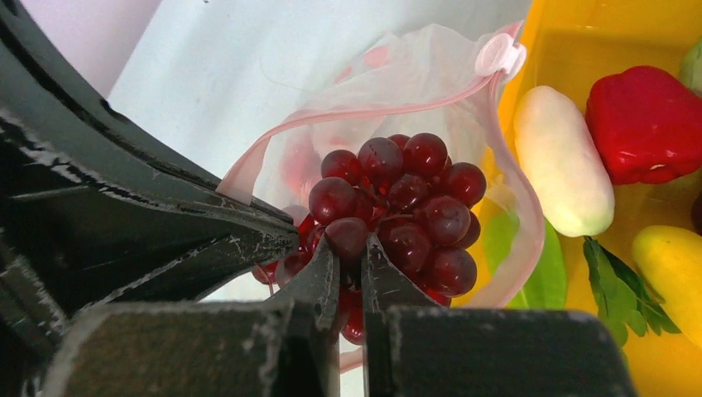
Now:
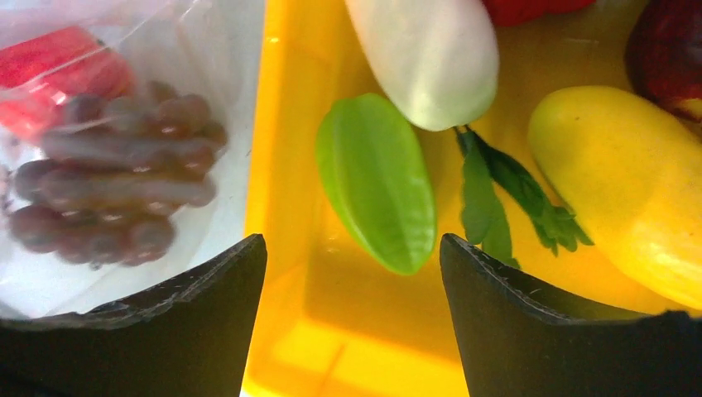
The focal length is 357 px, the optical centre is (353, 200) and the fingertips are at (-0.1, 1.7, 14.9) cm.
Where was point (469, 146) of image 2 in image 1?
[596, 250]
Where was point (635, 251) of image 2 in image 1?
out of view
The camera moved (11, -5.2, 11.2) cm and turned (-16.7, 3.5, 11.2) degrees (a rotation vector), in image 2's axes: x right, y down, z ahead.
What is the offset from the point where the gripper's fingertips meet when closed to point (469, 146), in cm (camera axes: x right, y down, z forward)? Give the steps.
In image 1: (596, 250)
Lens distortion: small
With the camera's turn undone = (596, 250) rotated by (16.7, -3.5, -11.2) degrees = (565, 100)
Shift in x = 565 - 469 = 96 px
Pixels from centre = 565 - 353 = 212 px
Depth = (focal length × move right - pixels from centre × move ahead) / shift = (357 × 11 - 212 × 11.2) / 96 = (3927 - 2374.4) / 96 = 1552.6 / 96 = 16.2 cm
Right of the camera = (x - centre x) × depth / focal length = (469 - 353) × 16.2 / 357 = 5.3 cm
Down from the camera = (y - centre y) × depth / focal length = (146 - 200) × 16.2 / 357 = -2.5 cm
Offset = (right, down, depth) - fingertips = (5.3, -2.5, 16.2) - (-0.1, 1.7, 14.9) = (5.4, -4.2, 1.3) cm
If I closed now, would that point be between the fingertips? no
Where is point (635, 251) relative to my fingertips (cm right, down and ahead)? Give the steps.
In image 1: out of view, so can't triangulate
Depth ≈ 14.1 cm
Right of the camera ≈ 11.3 cm
Down from the camera ≈ 2.0 cm
Offset = (right, down, depth) - fingertips = (11.3, 2.0, 14.1) - (-0.1, 1.7, 14.9) = (11.4, 0.3, -0.8) cm
If I closed now, would that point be between the fingertips? no
